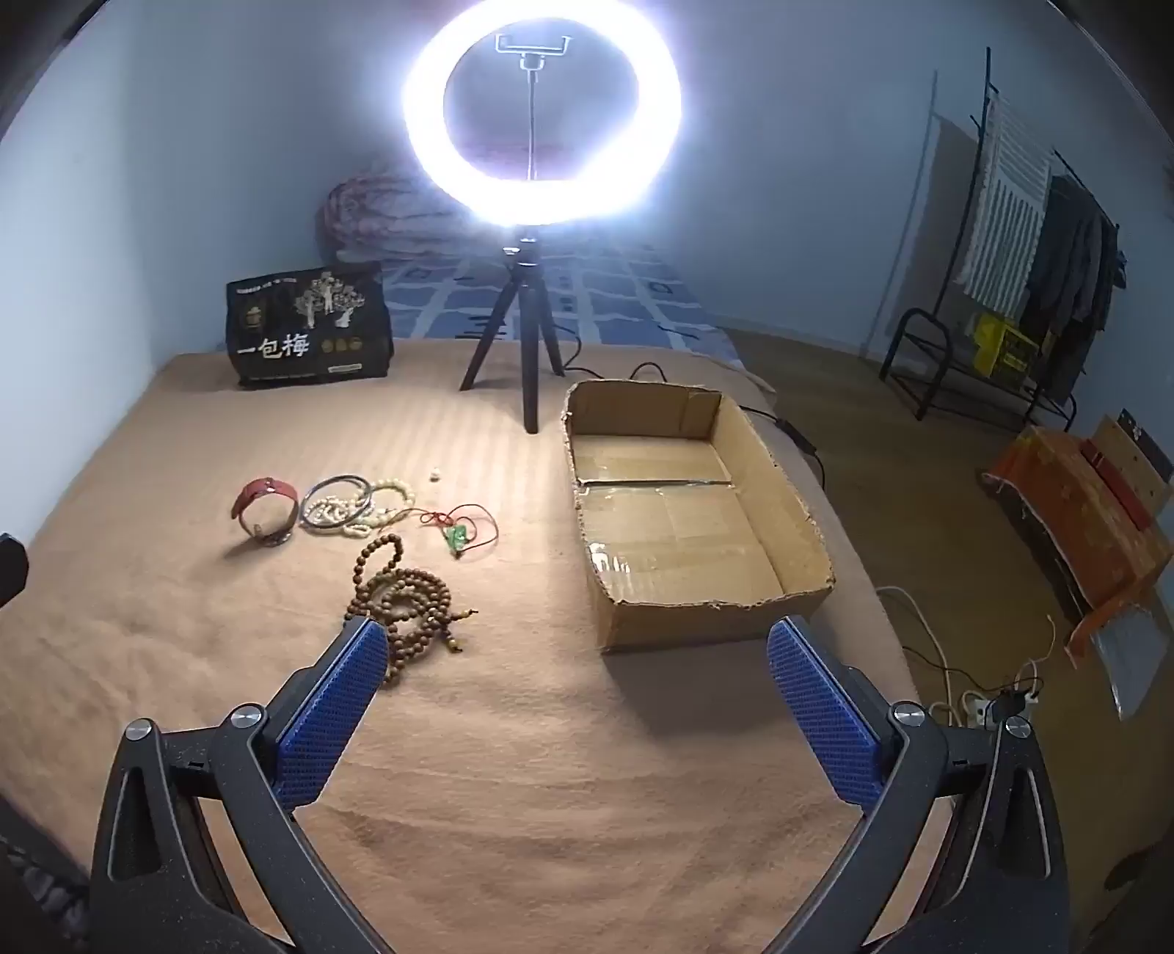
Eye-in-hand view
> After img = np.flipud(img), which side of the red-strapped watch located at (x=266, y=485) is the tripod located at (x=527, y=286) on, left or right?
right
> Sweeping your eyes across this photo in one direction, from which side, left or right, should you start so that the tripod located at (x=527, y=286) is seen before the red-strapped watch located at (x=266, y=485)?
right
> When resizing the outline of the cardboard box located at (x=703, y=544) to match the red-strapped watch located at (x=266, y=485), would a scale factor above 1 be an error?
yes
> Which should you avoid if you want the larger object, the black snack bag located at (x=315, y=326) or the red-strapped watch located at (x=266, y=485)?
the red-strapped watch
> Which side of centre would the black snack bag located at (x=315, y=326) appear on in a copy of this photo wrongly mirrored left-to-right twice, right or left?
left
